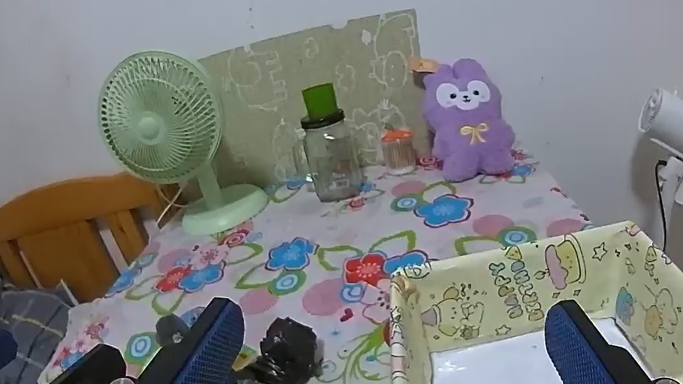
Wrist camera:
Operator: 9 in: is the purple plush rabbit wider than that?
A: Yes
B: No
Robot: B: No
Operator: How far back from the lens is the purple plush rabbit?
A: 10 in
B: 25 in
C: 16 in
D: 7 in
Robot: B: 25 in
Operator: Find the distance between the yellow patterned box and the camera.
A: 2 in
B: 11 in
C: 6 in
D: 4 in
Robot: B: 11 in
